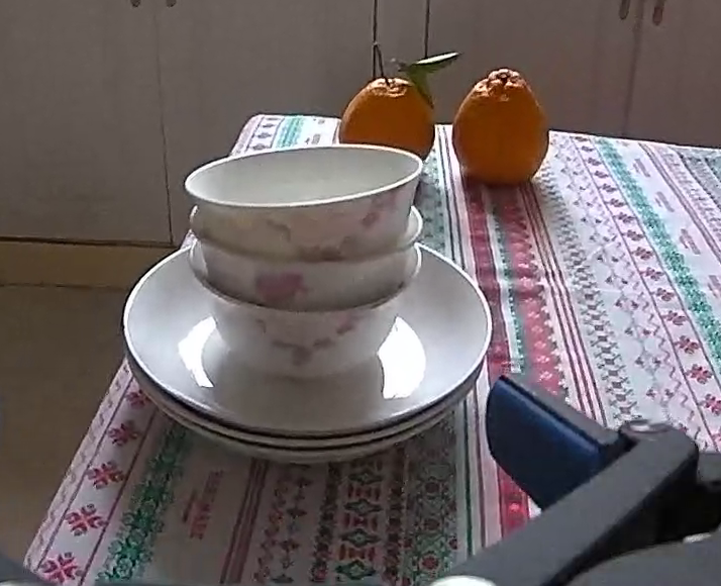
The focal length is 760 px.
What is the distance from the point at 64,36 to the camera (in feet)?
3.878

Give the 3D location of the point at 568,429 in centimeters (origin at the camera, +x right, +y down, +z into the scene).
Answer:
(3.4, 2.3, 12.0)

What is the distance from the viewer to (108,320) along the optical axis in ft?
4.609

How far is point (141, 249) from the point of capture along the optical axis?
1.418m

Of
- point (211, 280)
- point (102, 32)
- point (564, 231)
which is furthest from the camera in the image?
point (102, 32)

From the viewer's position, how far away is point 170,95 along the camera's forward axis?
1.251 meters

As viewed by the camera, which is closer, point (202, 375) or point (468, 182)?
point (202, 375)

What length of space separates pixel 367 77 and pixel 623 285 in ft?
2.761

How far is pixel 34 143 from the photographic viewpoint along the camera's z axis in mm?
1293

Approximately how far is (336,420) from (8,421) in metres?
1.010

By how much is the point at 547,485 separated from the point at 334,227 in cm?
19.8

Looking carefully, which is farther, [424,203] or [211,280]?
[424,203]

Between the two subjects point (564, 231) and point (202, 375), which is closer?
point (202, 375)

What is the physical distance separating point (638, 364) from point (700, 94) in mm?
1034

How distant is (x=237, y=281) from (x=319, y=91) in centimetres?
99.6

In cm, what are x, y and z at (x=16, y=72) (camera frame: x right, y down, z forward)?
(-61.6, -39.3, 121.5)

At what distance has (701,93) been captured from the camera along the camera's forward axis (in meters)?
1.259

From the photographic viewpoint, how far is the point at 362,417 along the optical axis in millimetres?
344

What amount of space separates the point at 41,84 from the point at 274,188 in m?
1.060

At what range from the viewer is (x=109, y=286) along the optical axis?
1.468 metres

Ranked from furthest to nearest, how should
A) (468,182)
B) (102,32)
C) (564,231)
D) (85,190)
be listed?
(85,190)
(102,32)
(468,182)
(564,231)

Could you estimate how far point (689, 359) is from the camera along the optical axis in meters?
0.432

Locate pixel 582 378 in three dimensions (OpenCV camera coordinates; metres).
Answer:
(0.126, 0.050, 0.413)
